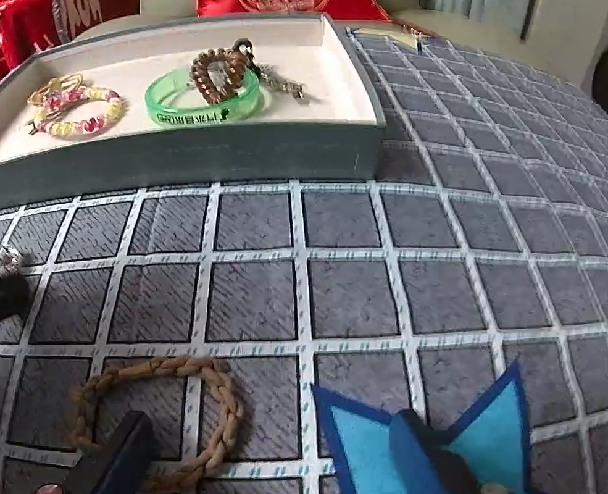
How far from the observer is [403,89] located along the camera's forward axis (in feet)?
0.919

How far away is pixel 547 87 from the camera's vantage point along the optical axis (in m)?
0.362

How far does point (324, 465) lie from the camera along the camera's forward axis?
0.106m

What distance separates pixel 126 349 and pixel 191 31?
300 millimetres

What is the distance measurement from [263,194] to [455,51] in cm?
34.4

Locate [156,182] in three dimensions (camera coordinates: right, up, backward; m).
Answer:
(-0.074, 0.035, -0.183)

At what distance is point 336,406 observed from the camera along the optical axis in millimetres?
119

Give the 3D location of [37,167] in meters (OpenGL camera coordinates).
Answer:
(-0.135, 0.048, -0.160)

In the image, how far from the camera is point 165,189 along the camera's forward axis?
18.5 cm

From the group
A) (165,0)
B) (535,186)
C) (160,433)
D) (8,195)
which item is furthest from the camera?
(165,0)

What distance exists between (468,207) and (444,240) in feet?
0.112

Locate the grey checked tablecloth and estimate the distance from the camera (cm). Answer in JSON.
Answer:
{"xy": [465, 280], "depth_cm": 15.8}

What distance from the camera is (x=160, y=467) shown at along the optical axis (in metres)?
0.100

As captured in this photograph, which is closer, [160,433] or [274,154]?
[160,433]

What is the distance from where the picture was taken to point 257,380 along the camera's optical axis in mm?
123

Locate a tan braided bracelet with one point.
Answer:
(163, 416)

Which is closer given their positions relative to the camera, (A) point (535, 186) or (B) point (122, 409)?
(B) point (122, 409)

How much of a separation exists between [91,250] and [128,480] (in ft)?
0.381

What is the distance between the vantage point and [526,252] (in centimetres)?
17.5
